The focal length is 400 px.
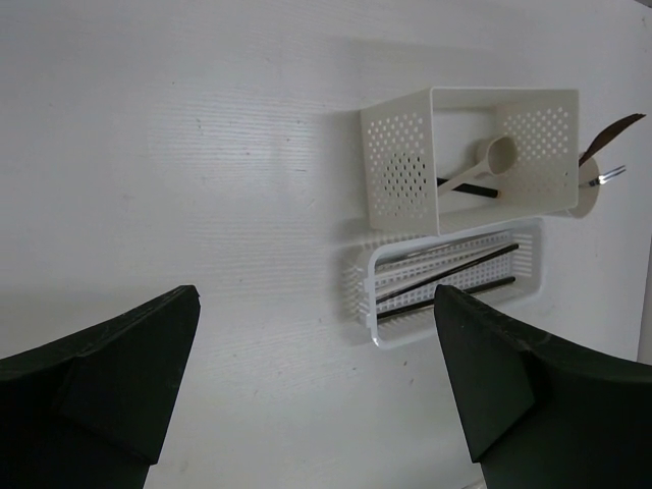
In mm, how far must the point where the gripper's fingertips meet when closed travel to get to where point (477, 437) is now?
71

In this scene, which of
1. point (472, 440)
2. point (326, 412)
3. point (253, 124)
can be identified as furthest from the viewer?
point (326, 412)

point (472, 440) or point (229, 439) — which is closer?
point (472, 440)

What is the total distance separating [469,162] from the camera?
18.33 inches

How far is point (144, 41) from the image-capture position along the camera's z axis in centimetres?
29.6

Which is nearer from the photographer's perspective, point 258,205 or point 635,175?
point 258,205

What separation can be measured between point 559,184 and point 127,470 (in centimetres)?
46.0

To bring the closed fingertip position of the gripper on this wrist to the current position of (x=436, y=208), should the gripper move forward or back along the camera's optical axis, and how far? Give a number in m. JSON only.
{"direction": "forward", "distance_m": 0.174}

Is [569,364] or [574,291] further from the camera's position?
[574,291]

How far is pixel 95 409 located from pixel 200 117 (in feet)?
0.921

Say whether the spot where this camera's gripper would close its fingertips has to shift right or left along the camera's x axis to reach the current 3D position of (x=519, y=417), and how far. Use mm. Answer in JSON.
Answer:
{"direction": "right", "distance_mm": 47}

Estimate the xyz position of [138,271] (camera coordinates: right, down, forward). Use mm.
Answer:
(-151, 17, 314)

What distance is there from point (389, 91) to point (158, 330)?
1.185ft

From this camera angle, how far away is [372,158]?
0.387 metres

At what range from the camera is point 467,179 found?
0.445 metres

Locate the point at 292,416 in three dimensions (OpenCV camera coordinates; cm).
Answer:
(-3.6, 16.7, 40.0)

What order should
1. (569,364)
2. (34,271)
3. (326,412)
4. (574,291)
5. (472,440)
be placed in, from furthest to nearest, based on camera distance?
(574,291) > (326,412) > (34,271) > (472,440) > (569,364)

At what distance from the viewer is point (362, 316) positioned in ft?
1.320

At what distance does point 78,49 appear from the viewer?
27.8cm

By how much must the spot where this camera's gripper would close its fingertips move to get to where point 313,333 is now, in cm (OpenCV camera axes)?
(-1.0, 6.7, 24.9)

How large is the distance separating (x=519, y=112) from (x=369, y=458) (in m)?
0.432

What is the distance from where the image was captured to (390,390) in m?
0.459

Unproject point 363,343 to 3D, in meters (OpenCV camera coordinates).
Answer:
(0.037, 0.101, 0.430)

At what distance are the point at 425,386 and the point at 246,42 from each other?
41.8 cm

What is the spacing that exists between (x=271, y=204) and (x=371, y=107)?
131 millimetres

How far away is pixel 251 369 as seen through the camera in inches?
14.62

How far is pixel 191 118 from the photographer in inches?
12.56
